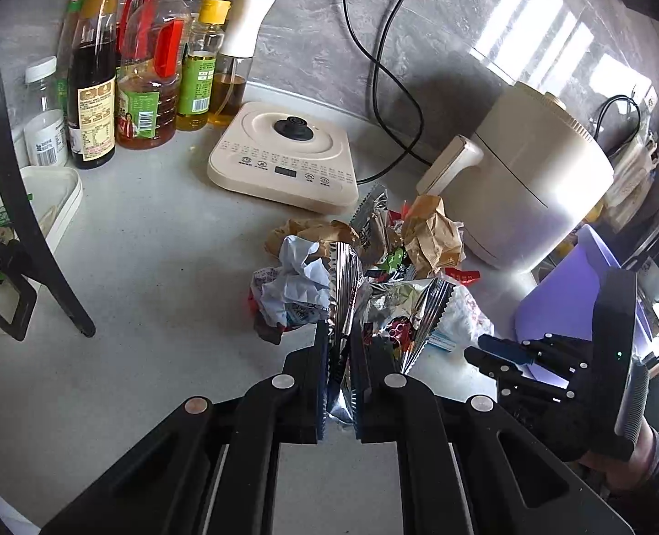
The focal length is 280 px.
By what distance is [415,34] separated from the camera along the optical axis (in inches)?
12.18

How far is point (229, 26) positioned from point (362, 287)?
368 mm

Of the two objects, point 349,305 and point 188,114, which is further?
point 188,114

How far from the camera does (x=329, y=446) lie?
0.17 metres

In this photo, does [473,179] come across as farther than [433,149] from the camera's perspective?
No

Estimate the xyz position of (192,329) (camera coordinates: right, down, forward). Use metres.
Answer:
(-0.098, 0.045, 0.181)

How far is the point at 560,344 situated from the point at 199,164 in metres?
0.41

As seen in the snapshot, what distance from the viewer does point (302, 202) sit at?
280mm

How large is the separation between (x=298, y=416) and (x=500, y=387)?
6.86 inches

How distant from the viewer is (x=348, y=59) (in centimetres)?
35.0

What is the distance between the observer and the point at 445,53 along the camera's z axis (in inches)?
12.93

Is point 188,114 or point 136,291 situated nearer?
point 136,291

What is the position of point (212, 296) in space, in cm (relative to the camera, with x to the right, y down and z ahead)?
(-9.0, 2.3, 20.3)

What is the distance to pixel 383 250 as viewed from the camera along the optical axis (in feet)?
0.72

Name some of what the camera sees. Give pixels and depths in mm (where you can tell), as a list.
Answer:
- black rack leg [29, 220]
- silver foil snack bag [384, 312]: 136 mm
- cream induction cooker [286, 156]: 309 mm

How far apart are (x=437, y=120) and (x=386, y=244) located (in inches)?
13.96

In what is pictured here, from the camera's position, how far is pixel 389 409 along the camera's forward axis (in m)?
0.07

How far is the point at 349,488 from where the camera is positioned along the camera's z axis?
150mm
